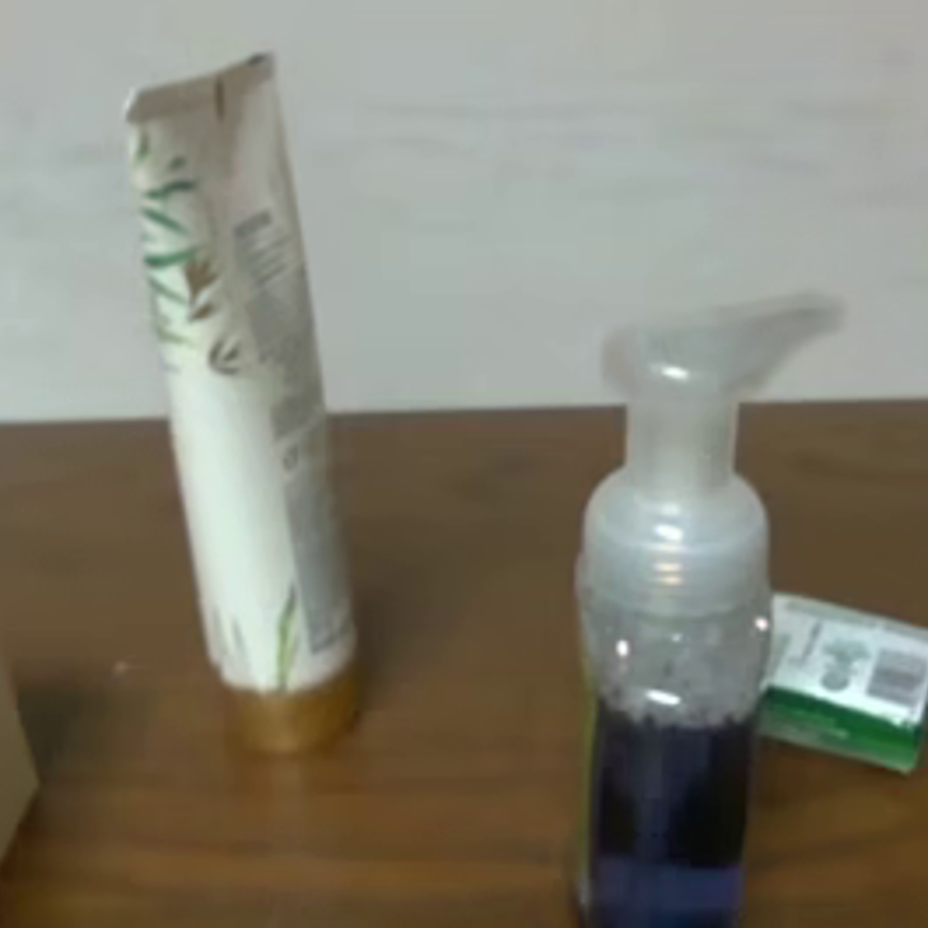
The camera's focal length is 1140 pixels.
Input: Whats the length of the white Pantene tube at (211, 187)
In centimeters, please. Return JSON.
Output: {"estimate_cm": 20.5}
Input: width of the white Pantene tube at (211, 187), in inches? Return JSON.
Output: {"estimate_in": 1.8}
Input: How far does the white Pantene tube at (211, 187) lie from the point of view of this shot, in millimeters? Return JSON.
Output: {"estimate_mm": 291}
